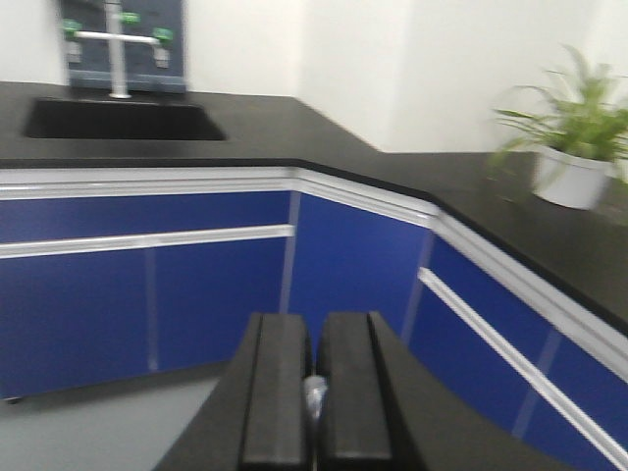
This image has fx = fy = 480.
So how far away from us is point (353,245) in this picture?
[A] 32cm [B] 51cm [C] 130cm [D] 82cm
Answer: [C] 130cm
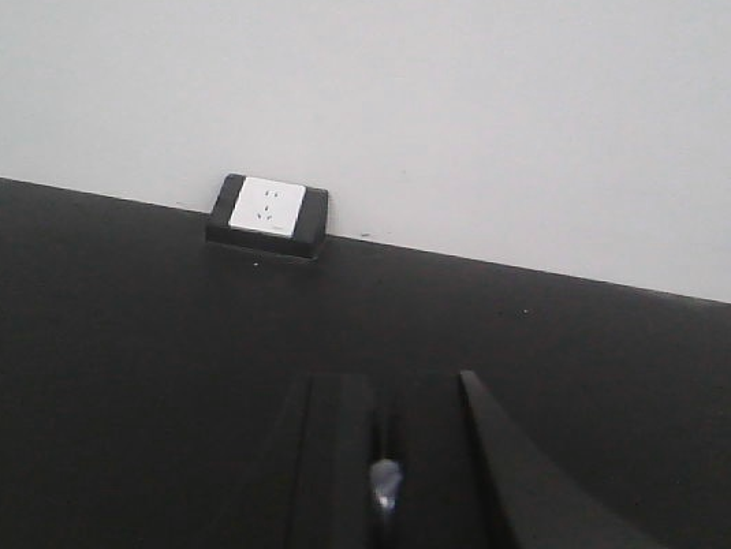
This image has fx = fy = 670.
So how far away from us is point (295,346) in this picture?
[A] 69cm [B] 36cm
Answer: [A] 69cm
